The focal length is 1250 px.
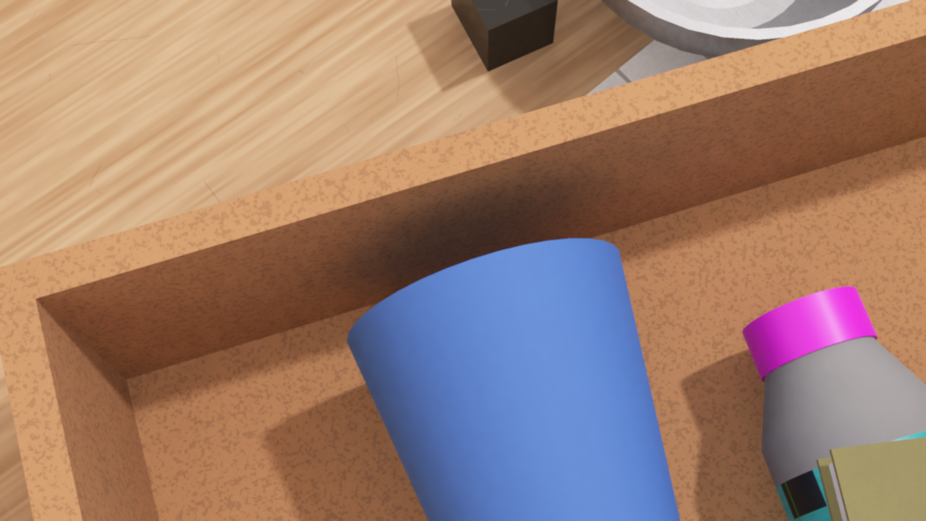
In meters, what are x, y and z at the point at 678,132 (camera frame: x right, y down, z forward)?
(0.050, -0.030, 0.291)

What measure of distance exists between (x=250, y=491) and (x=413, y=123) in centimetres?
11.4

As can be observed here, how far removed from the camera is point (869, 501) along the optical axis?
251mm

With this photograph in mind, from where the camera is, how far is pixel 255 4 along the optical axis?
0.375 metres

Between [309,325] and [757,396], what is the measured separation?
12.1 cm

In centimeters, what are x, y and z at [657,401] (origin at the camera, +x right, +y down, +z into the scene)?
(5.1, 3.7, 32.9)

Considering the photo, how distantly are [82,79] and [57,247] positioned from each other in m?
0.053

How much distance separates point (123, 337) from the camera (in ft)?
0.993

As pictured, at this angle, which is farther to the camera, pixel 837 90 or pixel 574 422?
pixel 837 90

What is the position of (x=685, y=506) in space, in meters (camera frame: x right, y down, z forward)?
(0.057, 0.063, 0.320)

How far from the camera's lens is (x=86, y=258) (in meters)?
0.268

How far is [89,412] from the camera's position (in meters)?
0.282

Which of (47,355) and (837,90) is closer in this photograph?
(47,355)

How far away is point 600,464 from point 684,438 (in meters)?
0.069

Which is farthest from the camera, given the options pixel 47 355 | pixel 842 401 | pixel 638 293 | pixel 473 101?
pixel 473 101

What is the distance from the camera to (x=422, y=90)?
0.365 metres

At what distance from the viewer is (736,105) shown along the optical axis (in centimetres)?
28.7

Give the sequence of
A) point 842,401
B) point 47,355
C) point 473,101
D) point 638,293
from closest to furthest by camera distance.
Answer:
point 47,355
point 842,401
point 638,293
point 473,101

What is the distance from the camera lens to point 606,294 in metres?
0.280

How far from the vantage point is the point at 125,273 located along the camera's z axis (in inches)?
10.51

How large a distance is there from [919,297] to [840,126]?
0.054 metres

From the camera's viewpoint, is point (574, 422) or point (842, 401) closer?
point (574, 422)

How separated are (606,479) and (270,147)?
0.497 ft
